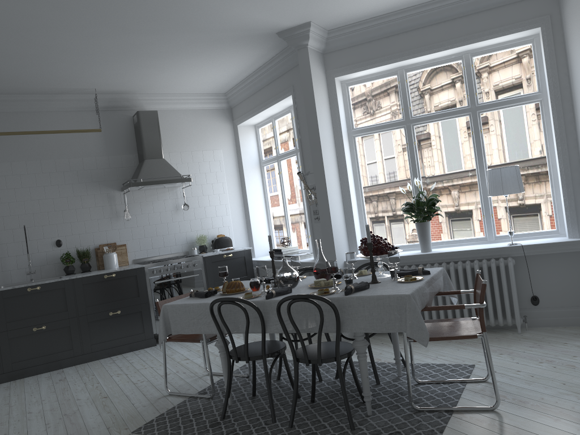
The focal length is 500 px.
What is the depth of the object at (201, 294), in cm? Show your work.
Endpoints: (190, 293), (216, 293)
Physical size ≈ 22.1 cm
Apparent size = 216 − 190 = 26 px
Depth = focal length × physical size ÷ apparent size = 500 × 22.1 ÷ 26 = 425.0 cm
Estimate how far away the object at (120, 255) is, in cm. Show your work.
Endpoints: (96, 257), (128, 257)
Physical size ≈ 42.8 cm
Apparent size = 128 − 96 = 32 px
Depth = focal length × physical size ÷ apparent size = 500 × 42.8 ÷ 32 = 668.8 cm
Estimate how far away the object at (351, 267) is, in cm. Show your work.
Endpoints: (352, 251), (352, 279)
Physical size ≈ 22.5 cm
Apparent size = 279 − 251 = 28 px
Depth = focal length × physical size ÷ apparent size = 500 × 22.5 ÷ 28 = 401.8 cm
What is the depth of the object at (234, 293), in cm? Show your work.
Endpoints: (218, 293), (250, 290)
Physical size ≈ 27.4 cm
Apparent size = √((250 − 218)² + (293 − 290)²) = 32 px
Depth = focal length × physical size ÷ apparent size = 500 × 27.4 ÷ 32 = 428.1 cm
